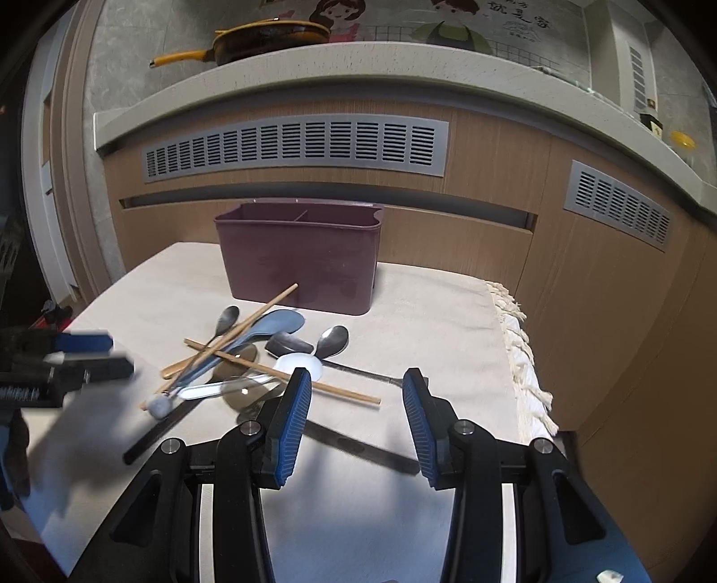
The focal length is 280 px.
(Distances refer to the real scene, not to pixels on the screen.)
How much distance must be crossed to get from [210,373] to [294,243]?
151mm

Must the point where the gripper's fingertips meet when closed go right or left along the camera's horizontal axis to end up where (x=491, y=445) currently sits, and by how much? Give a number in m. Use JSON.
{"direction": "right", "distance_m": 0.038}

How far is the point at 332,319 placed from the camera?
30.2 cm

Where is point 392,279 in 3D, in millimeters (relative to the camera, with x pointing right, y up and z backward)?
(50, 34, -381)

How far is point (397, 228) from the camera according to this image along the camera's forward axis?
0.391 m

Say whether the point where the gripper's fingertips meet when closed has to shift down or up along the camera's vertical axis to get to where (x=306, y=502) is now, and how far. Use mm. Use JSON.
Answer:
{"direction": "down", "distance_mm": 91}

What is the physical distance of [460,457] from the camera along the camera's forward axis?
0.068m

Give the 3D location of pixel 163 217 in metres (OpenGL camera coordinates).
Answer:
(-0.416, 0.186, -0.466)

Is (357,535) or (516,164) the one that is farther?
(516,164)

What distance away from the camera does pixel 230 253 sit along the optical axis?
290mm

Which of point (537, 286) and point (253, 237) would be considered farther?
point (537, 286)

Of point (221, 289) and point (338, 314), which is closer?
point (338, 314)

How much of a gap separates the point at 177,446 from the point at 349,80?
40.4 cm

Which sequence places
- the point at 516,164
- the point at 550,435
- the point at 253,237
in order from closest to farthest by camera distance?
the point at 550,435 → the point at 253,237 → the point at 516,164

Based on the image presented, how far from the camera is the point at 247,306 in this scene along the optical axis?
31.5cm

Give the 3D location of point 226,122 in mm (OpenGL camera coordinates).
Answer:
(-212, 295, -342)

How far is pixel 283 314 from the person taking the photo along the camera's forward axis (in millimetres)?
282

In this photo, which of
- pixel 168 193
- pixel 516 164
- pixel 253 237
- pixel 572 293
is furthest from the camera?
pixel 168 193

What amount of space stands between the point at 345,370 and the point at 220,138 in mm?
415

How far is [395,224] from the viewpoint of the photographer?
38.8 cm

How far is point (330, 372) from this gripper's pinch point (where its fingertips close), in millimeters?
115

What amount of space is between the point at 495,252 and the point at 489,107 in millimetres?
215

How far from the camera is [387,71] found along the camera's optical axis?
0.252 m

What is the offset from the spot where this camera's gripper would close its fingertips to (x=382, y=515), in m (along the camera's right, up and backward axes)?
(0.015, -0.097, -0.006)

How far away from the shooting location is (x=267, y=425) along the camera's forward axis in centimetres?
8.1

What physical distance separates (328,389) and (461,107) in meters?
0.368
